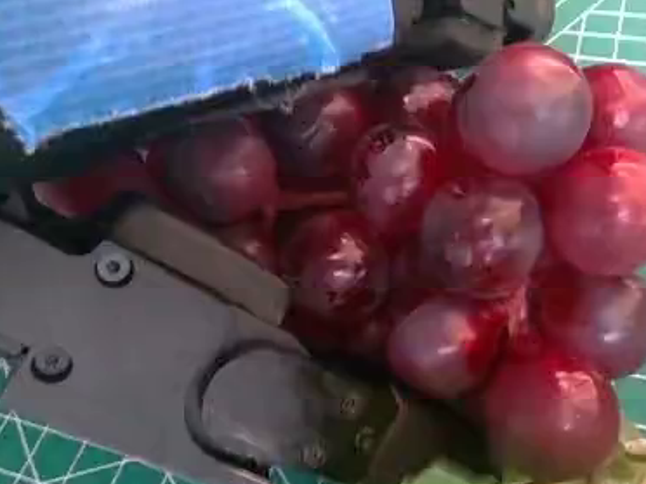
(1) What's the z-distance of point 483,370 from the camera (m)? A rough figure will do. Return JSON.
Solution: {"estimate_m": 0.10}
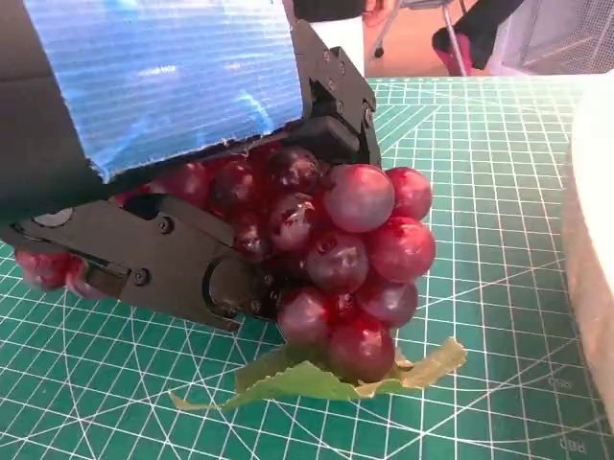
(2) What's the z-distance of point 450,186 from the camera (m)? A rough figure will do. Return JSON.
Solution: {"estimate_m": 0.17}
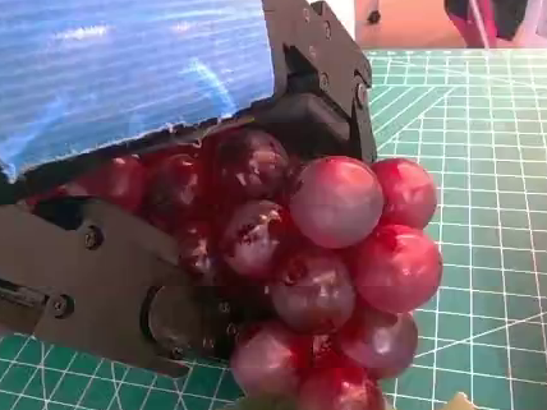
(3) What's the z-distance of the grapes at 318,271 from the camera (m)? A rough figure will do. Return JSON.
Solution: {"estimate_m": 0.10}
